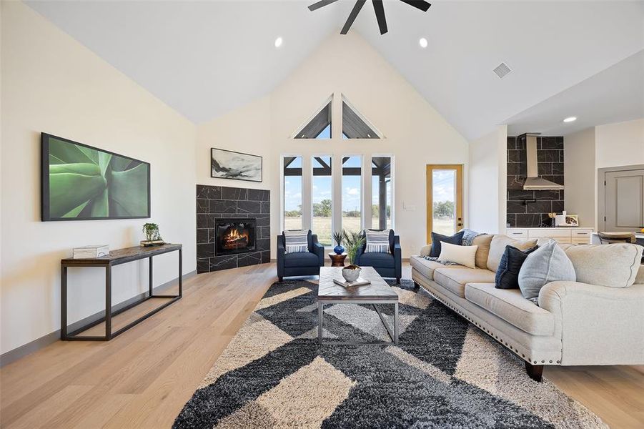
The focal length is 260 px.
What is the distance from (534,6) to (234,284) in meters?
5.30

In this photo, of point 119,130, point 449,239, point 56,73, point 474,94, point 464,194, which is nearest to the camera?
point 56,73

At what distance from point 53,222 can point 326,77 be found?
5.35m

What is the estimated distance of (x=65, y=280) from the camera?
7.47 ft

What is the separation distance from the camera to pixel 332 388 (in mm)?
1673

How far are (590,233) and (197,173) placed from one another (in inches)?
289

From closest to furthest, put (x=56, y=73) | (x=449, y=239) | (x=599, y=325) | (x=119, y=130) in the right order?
(x=599, y=325) < (x=56, y=73) < (x=119, y=130) < (x=449, y=239)

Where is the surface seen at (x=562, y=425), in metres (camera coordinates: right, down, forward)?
(1.28, 1.12, 1.39)

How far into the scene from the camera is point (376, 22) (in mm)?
5043

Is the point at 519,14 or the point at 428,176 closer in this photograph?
the point at 519,14

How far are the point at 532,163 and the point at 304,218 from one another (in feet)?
16.0

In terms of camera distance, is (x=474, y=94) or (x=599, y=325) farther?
(x=474, y=94)

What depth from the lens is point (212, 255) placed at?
497 centimetres

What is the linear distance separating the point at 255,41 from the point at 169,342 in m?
4.27

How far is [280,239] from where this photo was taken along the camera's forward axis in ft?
14.8

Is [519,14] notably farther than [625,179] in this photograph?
No

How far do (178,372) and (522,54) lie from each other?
16.9ft

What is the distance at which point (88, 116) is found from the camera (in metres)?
2.62

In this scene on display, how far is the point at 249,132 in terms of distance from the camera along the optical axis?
550 centimetres

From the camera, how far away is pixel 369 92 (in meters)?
5.90

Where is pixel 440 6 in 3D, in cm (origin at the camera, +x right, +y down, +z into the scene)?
(171, -299, 376)

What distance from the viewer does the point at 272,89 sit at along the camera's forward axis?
5.79 m

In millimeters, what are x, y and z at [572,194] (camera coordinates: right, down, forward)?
(5127, -402, 5336)
